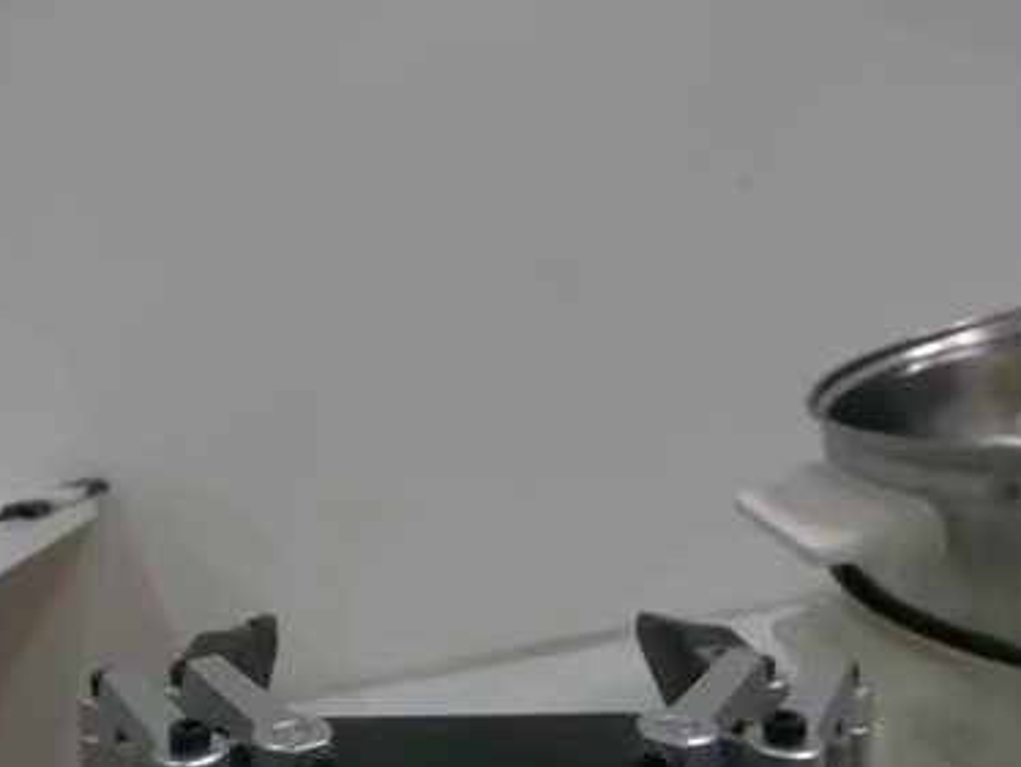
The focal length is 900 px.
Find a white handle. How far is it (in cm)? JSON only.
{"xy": [836, 517], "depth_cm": 31.9}
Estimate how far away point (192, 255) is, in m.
0.71
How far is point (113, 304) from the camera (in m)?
0.73
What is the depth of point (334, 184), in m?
0.69
